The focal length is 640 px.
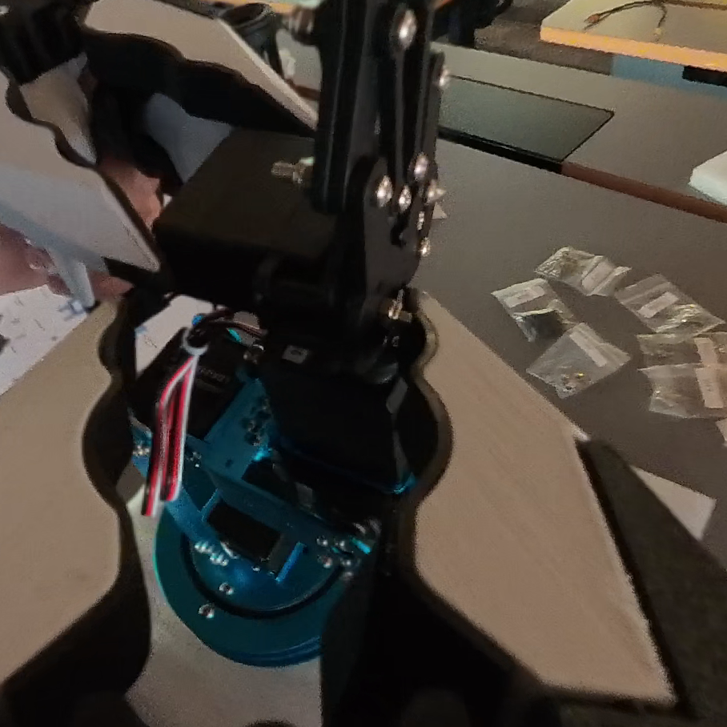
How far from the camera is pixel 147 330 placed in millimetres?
517

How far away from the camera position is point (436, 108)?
0.12 meters

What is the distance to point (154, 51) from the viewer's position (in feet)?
0.56

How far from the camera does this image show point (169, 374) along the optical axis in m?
0.16

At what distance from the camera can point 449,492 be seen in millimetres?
85

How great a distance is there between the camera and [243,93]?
0.16 m

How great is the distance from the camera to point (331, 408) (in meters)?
0.15

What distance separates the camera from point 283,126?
158mm
